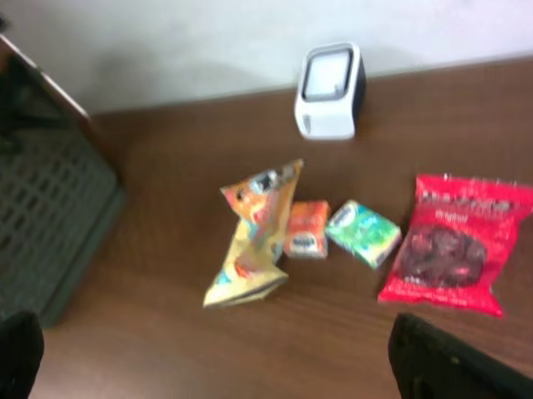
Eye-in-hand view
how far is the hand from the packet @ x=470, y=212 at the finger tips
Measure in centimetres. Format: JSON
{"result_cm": 40}
